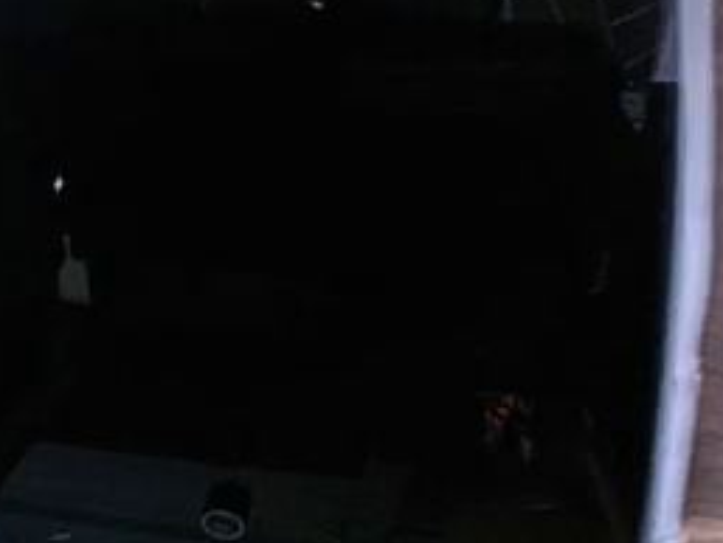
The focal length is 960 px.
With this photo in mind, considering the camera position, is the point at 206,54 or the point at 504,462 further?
the point at 504,462

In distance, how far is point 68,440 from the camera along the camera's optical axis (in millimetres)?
104

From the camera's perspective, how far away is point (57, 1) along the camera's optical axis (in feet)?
0.268

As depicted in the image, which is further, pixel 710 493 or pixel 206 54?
pixel 710 493

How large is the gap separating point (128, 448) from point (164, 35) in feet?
0.154

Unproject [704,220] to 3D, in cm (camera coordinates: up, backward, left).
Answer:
(0.5, -9.4, -3.5)

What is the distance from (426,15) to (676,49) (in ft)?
0.080

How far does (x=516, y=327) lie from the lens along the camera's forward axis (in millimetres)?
98

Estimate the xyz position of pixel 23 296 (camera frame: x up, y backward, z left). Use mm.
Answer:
(-3, -96, 35)

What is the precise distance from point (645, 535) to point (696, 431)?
0.016 metres

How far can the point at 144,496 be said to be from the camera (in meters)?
0.107

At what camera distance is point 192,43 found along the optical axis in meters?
0.084

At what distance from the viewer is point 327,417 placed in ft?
0.334

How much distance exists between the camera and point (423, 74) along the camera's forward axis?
0.086 meters

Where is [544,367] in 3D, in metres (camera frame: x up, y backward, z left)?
(-0.010, -0.100, -0.019)

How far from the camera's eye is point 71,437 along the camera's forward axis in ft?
0.339

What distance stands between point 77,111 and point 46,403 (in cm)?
3.5

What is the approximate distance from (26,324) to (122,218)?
1.7 cm

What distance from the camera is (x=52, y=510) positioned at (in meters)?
0.108

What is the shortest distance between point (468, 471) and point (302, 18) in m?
0.053
